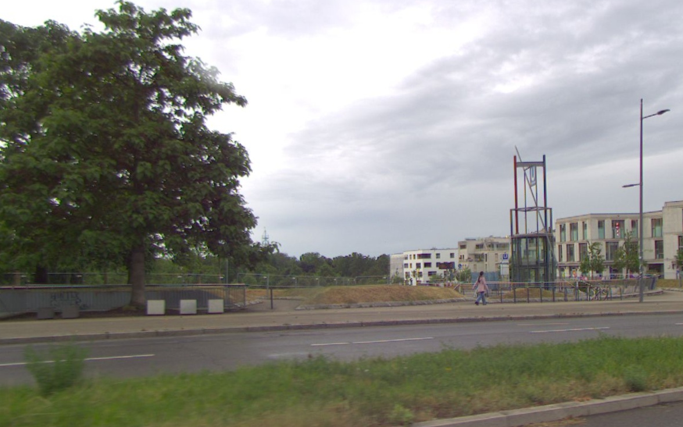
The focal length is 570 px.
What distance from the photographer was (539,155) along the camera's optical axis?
49751mm

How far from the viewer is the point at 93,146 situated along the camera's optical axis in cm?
2059

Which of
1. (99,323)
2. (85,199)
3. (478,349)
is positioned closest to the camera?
(478,349)

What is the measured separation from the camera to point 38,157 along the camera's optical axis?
60.3 ft

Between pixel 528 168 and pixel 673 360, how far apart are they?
43749mm

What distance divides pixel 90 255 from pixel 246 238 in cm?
994

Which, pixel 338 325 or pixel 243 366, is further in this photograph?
pixel 338 325

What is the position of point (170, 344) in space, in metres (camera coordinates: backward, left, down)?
(-11.03, 3.22, 2.40)

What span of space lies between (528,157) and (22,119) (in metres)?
39.6

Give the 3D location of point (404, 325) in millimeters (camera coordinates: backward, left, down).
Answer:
(-14255, -1610, 2727)

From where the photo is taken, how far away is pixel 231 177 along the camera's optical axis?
22886 mm

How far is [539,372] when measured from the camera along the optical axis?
6.84 metres

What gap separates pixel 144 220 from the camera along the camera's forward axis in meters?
20.3

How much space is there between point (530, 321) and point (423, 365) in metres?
9.45

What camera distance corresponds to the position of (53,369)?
587cm

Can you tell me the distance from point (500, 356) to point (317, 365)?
2476mm

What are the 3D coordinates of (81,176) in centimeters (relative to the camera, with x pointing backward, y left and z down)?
(-1872, 798, -105)

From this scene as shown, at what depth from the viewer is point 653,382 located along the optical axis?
6.33 meters

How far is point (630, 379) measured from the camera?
6.27 m

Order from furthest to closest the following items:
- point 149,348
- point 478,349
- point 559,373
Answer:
1. point 149,348
2. point 478,349
3. point 559,373

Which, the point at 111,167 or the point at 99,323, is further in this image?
the point at 111,167

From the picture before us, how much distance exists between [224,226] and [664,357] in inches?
612

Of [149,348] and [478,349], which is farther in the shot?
[149,348]
